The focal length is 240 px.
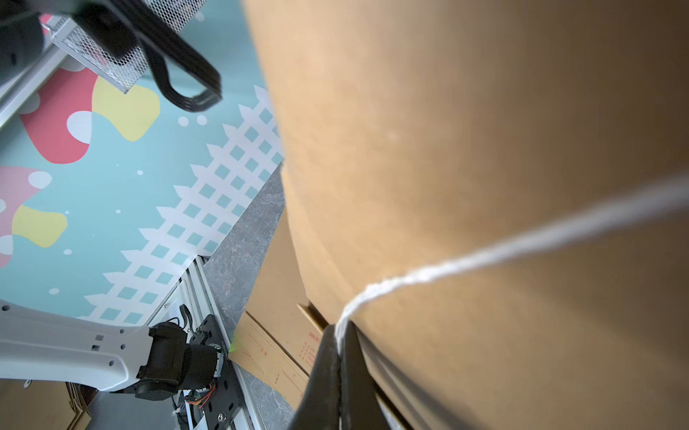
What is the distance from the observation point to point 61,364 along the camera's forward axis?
0.253 metres

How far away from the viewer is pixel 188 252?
2.118 ft

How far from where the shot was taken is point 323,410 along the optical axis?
6.1 centimetres

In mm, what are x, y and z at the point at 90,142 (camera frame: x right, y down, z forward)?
(-477, -116, 460)

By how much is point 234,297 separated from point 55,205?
37.3 centimetres

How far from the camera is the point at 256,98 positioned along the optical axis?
61.8 cm

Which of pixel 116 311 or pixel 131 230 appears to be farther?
pixel 116 311

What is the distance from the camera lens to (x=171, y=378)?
0.338 meters

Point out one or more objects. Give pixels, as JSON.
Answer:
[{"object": "white string", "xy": [484, 253]}]

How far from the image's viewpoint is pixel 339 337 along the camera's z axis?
8.8 cm

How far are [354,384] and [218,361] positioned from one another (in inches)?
18.37

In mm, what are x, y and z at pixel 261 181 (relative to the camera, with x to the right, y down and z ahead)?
(-227, -72, 703)

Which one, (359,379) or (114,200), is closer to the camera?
(359,379)

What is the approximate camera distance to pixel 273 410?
0.352m

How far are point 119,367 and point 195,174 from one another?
1.321 ft

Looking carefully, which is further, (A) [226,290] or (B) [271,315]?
(A) [226,290]

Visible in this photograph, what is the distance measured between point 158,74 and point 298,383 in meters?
0.372

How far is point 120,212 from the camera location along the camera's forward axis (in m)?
0.526
